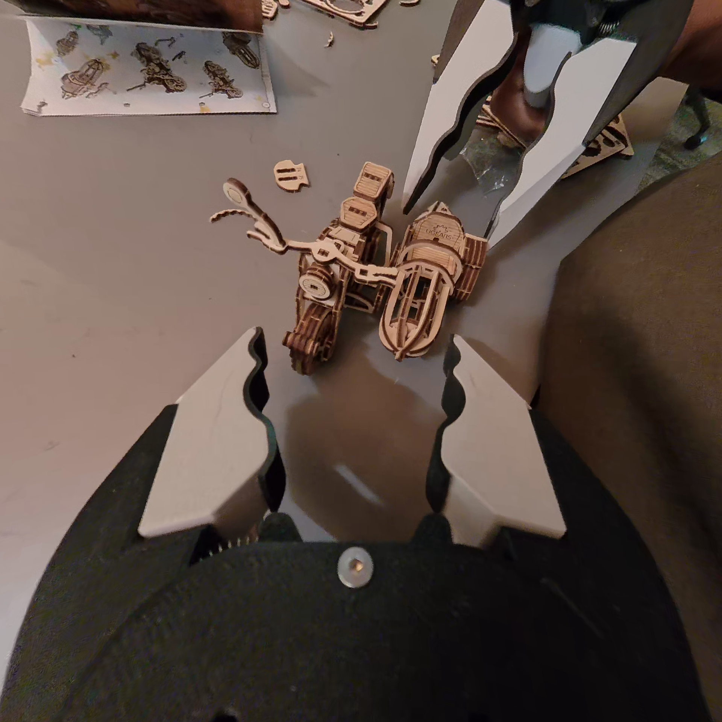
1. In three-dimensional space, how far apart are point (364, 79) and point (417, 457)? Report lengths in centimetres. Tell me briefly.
approx 31.2 centimeters
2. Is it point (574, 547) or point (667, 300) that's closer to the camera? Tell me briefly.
Pretty sure it's point (574, 547).
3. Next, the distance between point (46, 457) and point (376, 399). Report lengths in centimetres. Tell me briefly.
It comes to 15.9 centimeters.
